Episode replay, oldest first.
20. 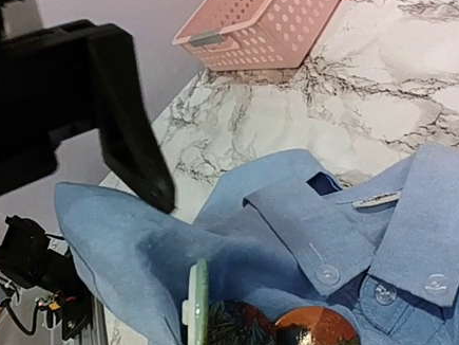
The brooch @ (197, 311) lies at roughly nine centimetres from the camera.
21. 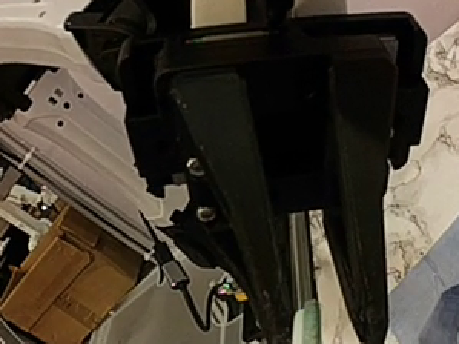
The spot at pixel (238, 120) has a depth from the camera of fourteen centimetres.
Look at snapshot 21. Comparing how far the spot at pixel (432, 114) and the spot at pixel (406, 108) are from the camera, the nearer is the spot at pixel (406, 108).
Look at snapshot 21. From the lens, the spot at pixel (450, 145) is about forty-seven centimetres away.
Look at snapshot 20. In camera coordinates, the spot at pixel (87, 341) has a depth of forty-one centimetres.
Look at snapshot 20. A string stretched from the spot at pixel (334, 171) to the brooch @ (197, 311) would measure twenty-two centimetres.
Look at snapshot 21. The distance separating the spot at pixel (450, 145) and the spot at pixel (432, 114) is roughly seven centimetres.
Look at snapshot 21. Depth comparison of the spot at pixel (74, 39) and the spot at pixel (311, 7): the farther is the spot at pixel (74, 39).
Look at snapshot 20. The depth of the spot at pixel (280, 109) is thirty-eight centimetres.
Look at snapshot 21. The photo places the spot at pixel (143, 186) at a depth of fifty-two centimetres.
